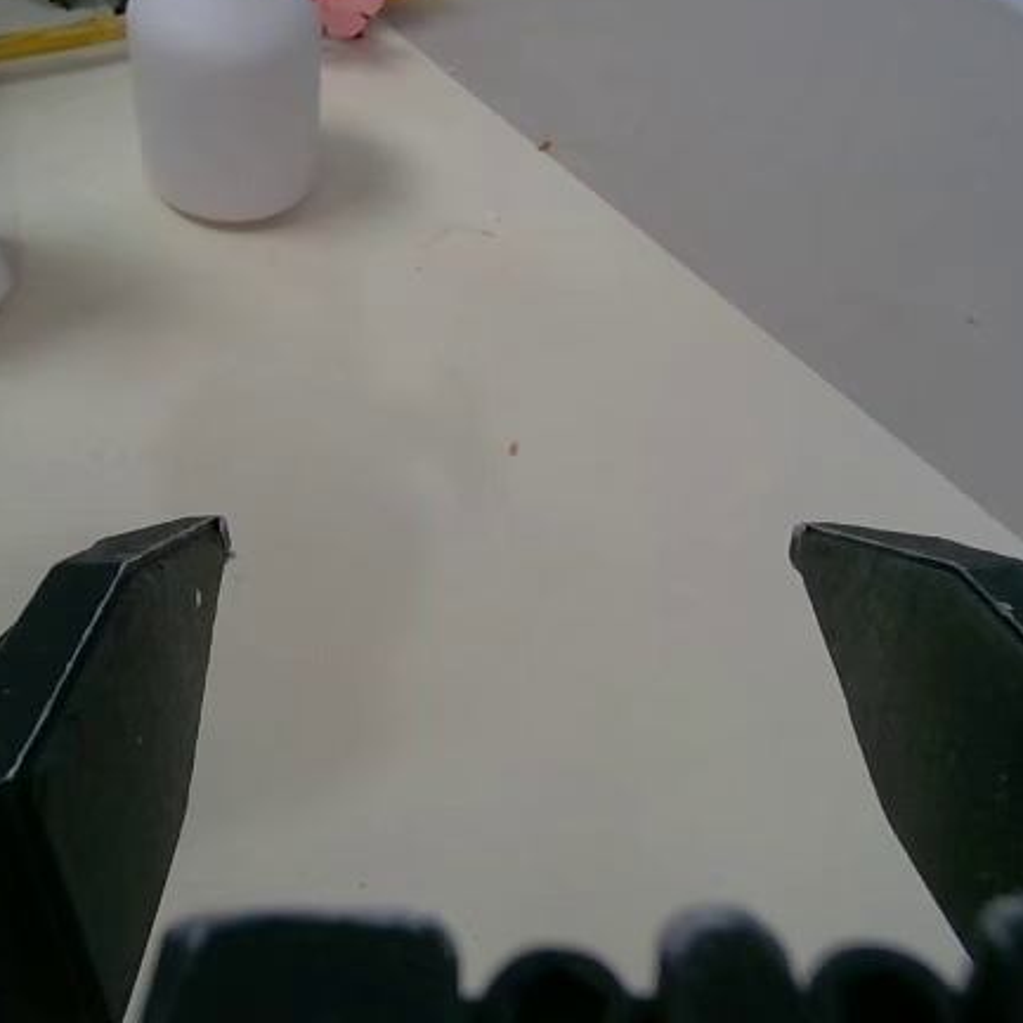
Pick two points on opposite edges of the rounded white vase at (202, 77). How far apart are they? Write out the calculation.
Actual span ≈ 6.4 cm
Edges: (133, 77), (317, 77)
Span in the image = 317 − 133 = 184 px
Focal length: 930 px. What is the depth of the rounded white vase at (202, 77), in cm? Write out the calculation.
Depth = focal length × actual span ÷ span in the image = 930 × 6.4 ÷ 184 = 32.3 cm
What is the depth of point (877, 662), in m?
0.087
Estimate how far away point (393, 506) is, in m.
0.293
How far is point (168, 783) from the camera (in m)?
0.082
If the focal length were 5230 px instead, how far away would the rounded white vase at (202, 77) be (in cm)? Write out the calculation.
Depth = focal length × actual span ÷ span in the image = 5230 × 6.4 ÷ 184 = 181.9 cm
